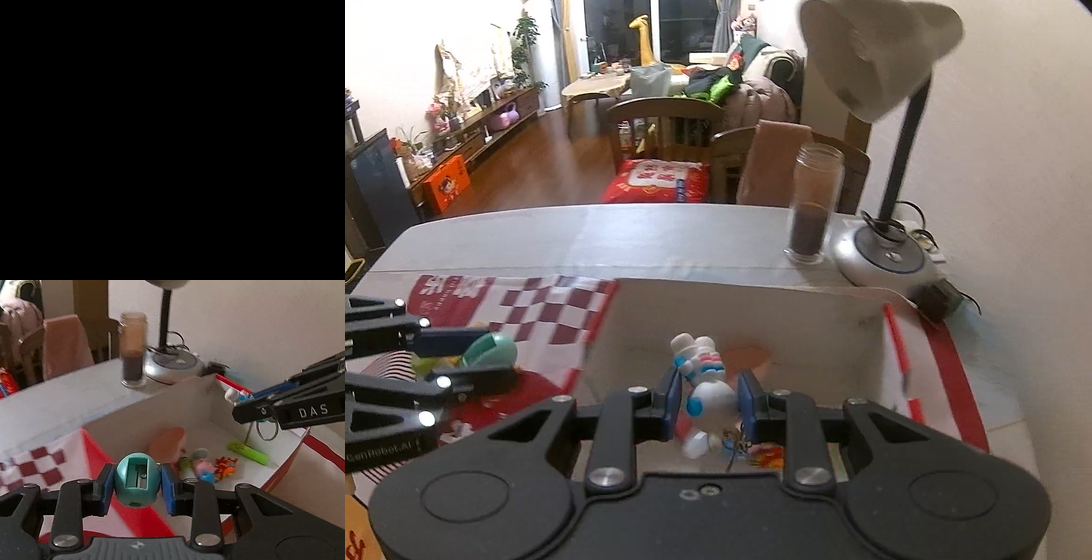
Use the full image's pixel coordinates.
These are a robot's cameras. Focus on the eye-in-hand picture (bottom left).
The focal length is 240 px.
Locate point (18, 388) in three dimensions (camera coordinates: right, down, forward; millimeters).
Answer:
(-690, -139, 923)

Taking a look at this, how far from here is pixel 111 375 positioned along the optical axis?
610 millimetres

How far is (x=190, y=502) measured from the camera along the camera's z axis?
0.10m

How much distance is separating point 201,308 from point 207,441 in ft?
1.65

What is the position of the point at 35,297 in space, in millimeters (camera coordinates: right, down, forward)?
(-1072, -1002, 1545)

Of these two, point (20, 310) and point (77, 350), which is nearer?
point (77, 350)

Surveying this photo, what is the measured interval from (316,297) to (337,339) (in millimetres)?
117

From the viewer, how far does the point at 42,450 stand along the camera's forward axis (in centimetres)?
38.6

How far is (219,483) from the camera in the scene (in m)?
0.37

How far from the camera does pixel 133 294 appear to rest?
92.6 centimetres

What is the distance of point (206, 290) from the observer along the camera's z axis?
2.292 feet

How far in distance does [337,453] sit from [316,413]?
0.47 m

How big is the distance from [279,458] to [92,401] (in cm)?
40.0

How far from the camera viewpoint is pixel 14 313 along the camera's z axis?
133.7 cm

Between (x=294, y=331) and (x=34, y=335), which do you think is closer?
(x=294, y=331)

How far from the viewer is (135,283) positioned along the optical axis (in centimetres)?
88.3

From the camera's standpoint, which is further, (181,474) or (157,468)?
(181,474)
